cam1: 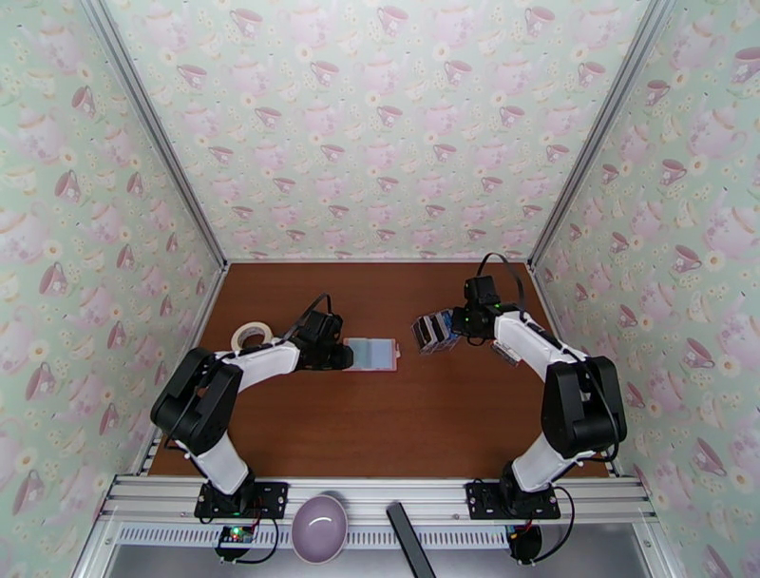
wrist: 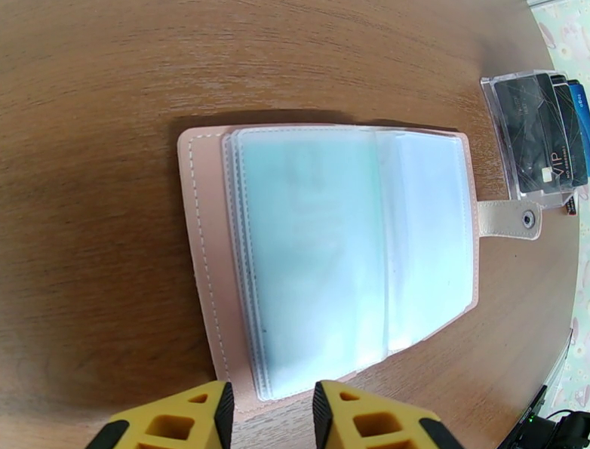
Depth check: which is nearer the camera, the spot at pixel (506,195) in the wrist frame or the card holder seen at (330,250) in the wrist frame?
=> The card holder seen at (330,250) in the wrist frame
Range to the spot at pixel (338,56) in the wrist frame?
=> 4.8 inches
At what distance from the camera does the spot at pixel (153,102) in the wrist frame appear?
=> 3.5 inches
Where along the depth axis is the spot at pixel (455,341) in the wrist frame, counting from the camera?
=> 6.5 inches
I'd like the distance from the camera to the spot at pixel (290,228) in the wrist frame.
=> 4.1 inches
